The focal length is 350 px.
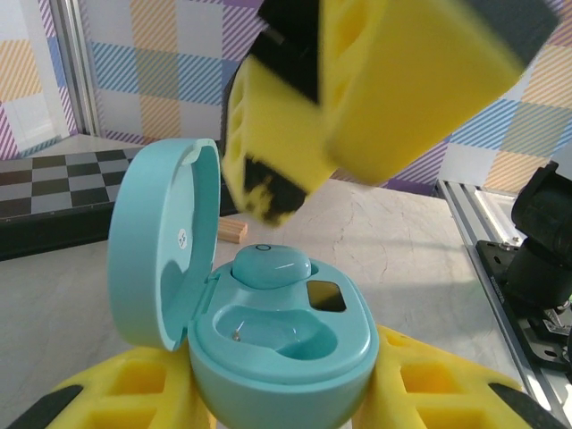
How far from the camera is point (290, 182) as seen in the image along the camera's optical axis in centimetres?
12.0

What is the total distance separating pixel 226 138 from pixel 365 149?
0.08 meters

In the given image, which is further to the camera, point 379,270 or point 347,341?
point 379,270

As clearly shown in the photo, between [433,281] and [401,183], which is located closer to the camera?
[433,281]

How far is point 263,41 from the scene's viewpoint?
0.13 meters

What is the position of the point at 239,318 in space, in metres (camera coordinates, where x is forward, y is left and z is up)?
(0.075, 0.009, -0.022)

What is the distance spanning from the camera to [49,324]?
30.9cm

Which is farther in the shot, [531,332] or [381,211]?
[381,211]

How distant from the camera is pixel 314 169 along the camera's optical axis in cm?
12.6

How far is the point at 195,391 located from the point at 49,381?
273 millimetres

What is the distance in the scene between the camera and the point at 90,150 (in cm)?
62.8

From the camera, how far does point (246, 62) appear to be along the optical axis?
12.8cm

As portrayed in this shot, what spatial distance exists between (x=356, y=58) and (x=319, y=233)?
41.5 centimetres

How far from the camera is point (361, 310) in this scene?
0.08m

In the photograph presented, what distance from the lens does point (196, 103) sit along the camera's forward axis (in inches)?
27.57

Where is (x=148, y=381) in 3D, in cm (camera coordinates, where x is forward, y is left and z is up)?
(6.9, 2.6, -3.3)

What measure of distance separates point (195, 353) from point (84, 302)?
0.33m
